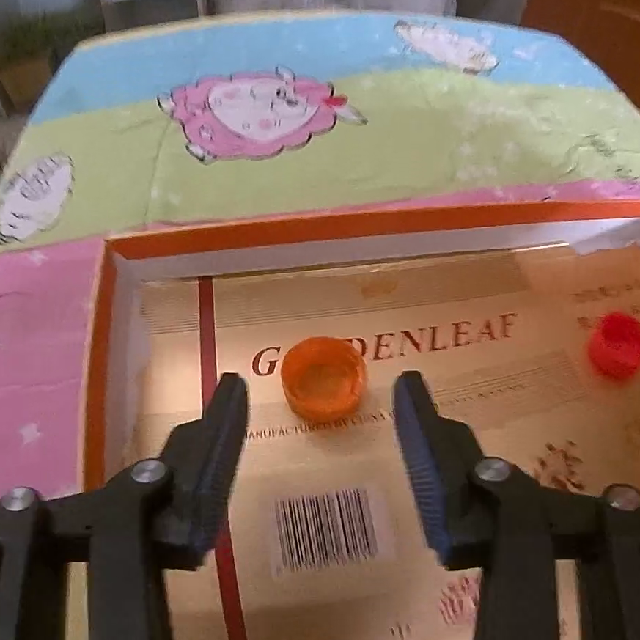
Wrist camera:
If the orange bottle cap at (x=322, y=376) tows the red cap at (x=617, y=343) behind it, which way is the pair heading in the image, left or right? left
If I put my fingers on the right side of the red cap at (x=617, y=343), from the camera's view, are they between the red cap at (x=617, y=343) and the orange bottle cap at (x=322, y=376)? no
